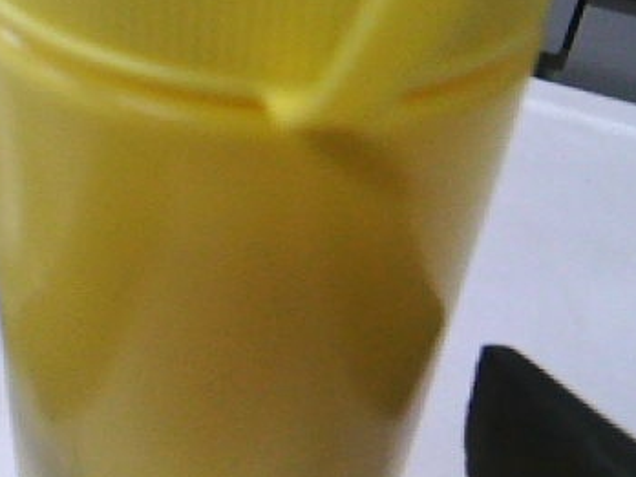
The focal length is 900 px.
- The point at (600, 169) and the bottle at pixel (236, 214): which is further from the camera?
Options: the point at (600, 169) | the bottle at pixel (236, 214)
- the point at (600, 169)
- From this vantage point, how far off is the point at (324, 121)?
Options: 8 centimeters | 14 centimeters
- 8 centimeters
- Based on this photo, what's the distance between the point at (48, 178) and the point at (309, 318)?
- 3 centimeters
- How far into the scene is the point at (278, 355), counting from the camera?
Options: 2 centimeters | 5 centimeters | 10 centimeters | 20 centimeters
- 10 centimeters
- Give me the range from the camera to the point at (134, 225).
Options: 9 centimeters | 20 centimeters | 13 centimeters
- 9 centimeters
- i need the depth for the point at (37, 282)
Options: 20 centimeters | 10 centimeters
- 10 centimeters
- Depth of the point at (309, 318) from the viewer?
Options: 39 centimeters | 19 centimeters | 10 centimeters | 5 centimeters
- 10 centimeters
